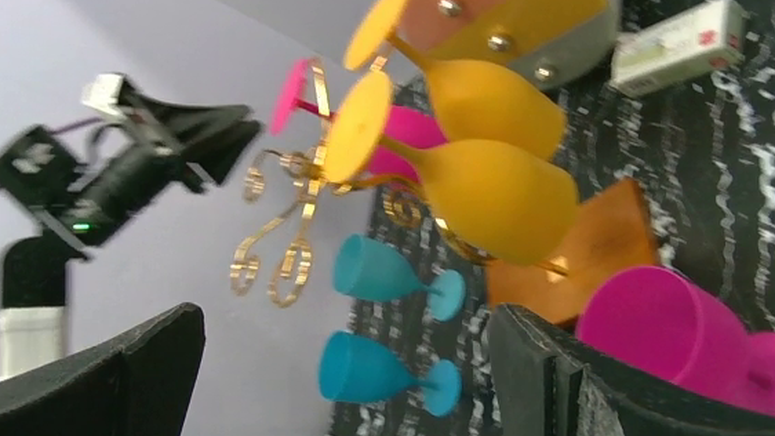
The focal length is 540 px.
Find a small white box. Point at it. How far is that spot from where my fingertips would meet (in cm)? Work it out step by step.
Where the fingertips would meet: at (345, 313), depth ≈ 14.9 cm
Small white box: at (697, 43), depth ≈ 50.2 cm
Ahead = object depth - fingertip depth = 50.2 - 14.9 = 35.3 cm
Right of the fingertips ≈ 31.0 cm
Down from the fingertips ≈ -21.2 cm
Total distance = √(ahead² + right² + down²) = √(35.3² + 31.0² + (-21.2)²) = 51.5 cm
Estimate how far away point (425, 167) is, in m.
0.361
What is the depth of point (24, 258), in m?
0.479
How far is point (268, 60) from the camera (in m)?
1.042
